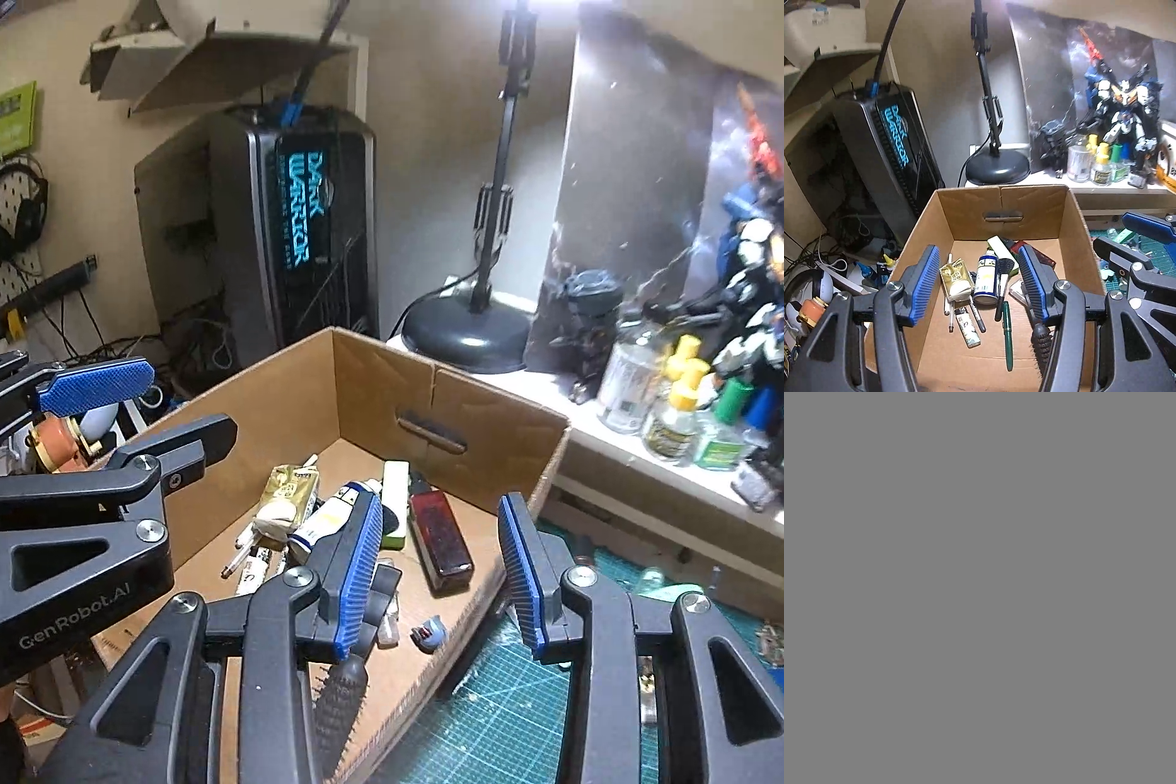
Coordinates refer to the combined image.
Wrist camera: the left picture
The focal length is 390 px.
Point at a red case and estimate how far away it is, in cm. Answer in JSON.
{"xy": [441, 536], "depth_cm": 34.0}
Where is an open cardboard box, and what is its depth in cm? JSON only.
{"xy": [479, 404], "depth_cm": 34.6}
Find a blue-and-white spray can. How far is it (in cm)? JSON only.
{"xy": [324, 520], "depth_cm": 33.1}
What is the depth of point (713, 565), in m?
0.341
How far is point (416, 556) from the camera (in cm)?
35.4
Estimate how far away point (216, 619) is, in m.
0.062
